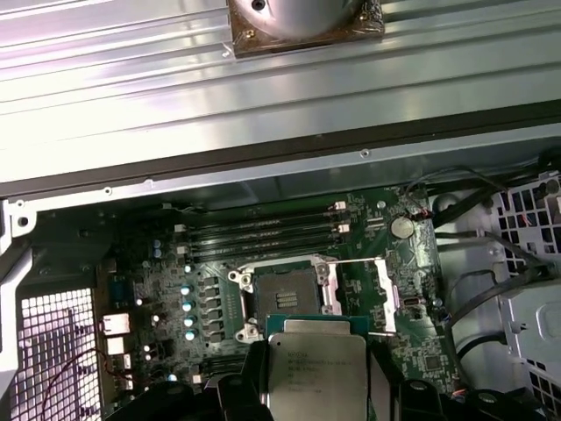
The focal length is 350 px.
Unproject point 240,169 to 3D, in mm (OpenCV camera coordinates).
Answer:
(-20, -25, 181)

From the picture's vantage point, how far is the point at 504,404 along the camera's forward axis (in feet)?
0.312

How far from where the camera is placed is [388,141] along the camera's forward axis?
17.8cm

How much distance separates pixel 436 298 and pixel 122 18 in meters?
0.442

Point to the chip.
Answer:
(316,378)

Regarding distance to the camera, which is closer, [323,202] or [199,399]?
[199,399]

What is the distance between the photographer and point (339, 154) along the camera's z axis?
0.179m

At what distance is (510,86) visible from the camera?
0.347m

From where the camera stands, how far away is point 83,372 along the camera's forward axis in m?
0.277

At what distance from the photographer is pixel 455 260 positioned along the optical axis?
328mm

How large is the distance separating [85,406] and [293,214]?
0.765ft

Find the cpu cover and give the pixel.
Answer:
[386, 294]

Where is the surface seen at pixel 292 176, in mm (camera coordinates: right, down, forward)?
(9, -28, 238)

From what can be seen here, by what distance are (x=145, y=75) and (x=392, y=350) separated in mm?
376

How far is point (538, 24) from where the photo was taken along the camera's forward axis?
351 mm

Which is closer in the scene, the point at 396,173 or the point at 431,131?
the point at 431,131

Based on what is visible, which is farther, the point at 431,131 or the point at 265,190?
the point at 265,190

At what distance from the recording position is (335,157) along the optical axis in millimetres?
179

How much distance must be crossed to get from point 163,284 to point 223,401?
25.0 cm
